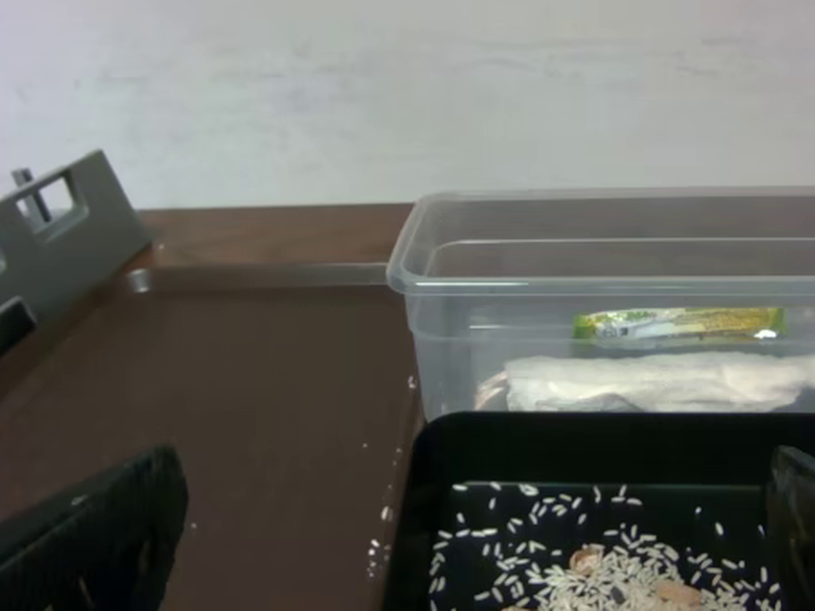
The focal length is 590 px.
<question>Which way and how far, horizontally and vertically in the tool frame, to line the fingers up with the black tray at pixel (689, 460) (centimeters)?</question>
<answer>You'd move 11.0 cm right and 12.7 cm down.</answer>
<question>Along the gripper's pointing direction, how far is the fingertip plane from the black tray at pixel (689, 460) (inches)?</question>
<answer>6.1 in from the fingertips.</answer>
